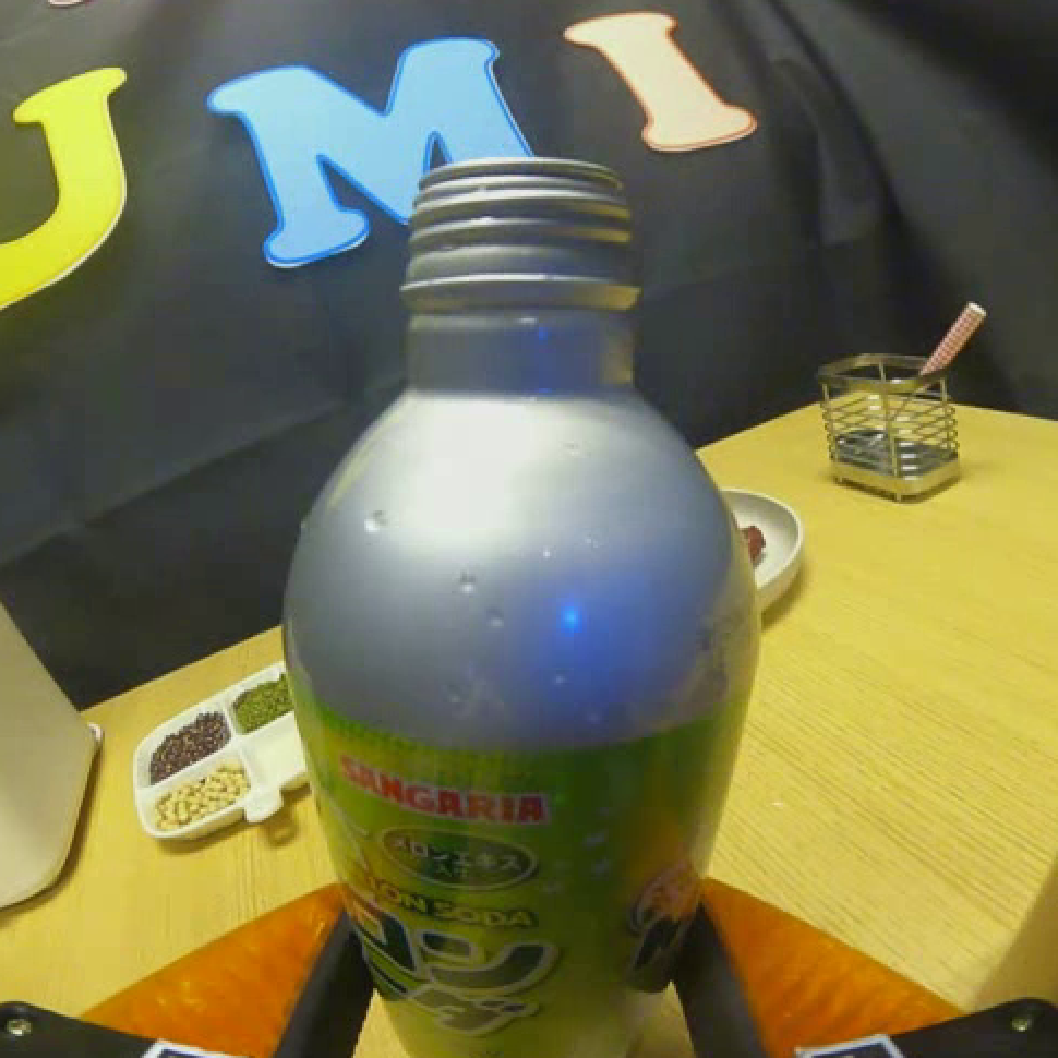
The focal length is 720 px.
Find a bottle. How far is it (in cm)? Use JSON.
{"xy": [518, 609], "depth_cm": 7.1}
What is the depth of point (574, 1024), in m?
0.11
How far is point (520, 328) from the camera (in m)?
0.07
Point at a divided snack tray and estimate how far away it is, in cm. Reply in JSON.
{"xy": [267, 751], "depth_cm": 39.3}
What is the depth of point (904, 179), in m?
0.71
